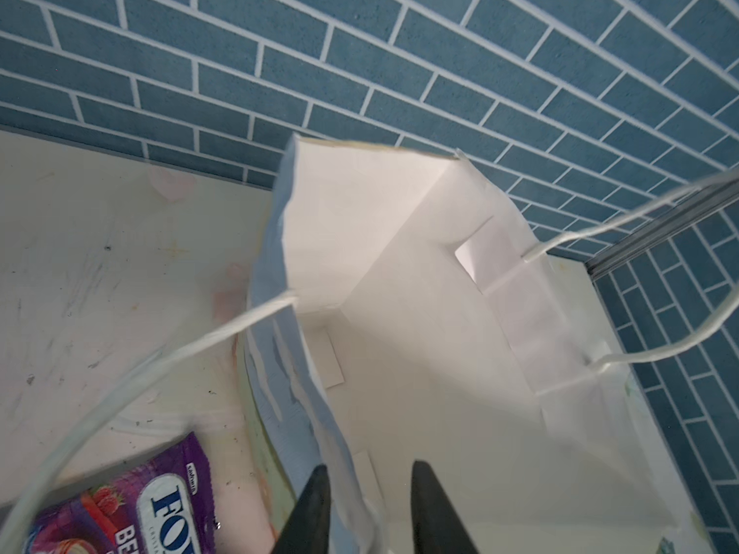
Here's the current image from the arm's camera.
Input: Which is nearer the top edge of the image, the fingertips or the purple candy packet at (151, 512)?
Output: The fingertips.
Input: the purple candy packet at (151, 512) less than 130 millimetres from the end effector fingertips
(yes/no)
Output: No.
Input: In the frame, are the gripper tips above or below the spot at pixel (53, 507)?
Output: Above.
